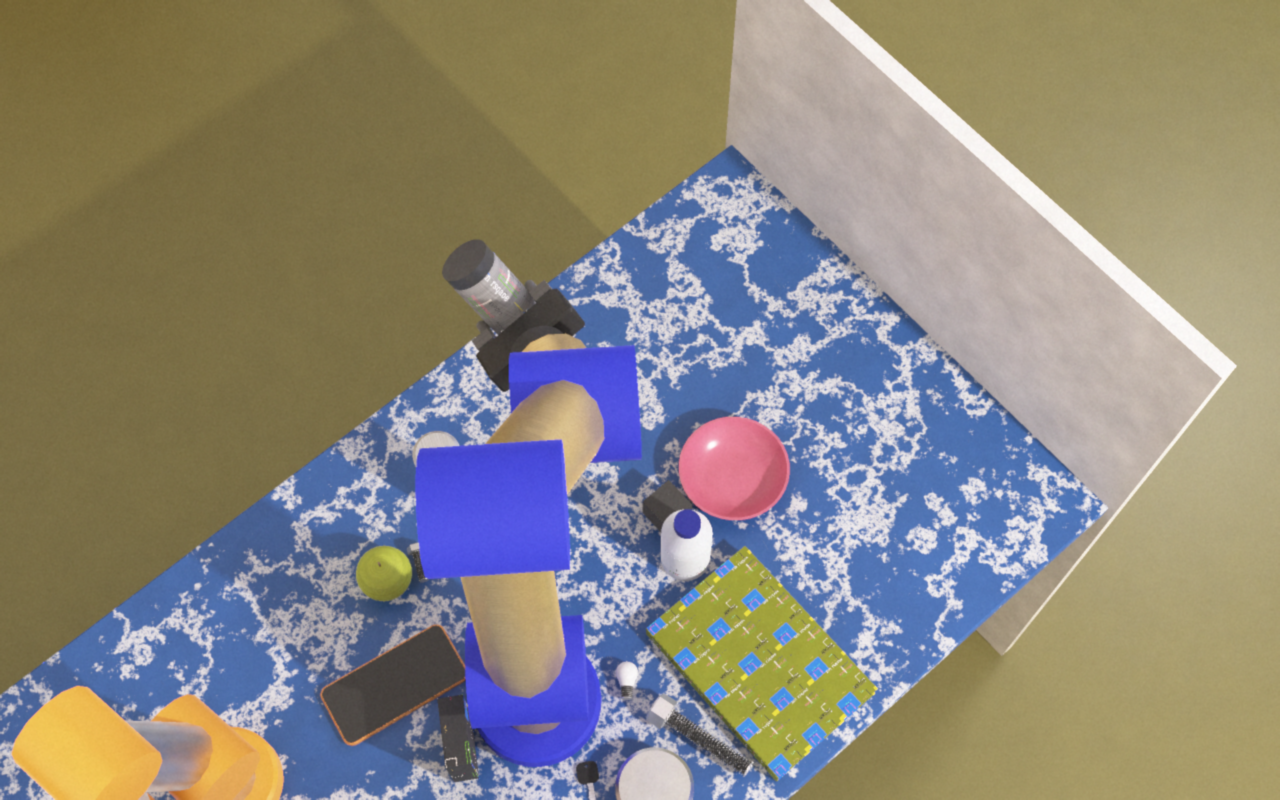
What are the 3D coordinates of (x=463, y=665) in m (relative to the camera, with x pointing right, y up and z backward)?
(-0.198, -0.299, -1.804)

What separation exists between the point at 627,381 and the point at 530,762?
493 millimetres

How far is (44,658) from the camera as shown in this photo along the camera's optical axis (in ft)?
8.187

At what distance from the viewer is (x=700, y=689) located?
5.829 ft

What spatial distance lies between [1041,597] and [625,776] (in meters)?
0.761

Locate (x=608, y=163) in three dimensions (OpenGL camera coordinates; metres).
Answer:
(-0.056, 0.420, -2.846)

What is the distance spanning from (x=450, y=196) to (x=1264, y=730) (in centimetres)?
159.1

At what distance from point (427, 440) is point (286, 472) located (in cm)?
90.9

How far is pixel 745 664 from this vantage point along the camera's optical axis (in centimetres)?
178.6

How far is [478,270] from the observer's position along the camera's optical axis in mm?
1632

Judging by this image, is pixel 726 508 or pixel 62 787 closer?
pixel 62 787

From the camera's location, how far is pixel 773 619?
180.7cm

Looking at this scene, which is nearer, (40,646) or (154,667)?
(154,667)

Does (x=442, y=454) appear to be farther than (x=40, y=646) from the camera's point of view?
No

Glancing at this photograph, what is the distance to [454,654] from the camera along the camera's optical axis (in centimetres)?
180.9

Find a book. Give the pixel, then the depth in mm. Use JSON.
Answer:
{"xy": [761, 662], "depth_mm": 1787}

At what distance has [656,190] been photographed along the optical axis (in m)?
2.823

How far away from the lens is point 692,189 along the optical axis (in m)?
2.058
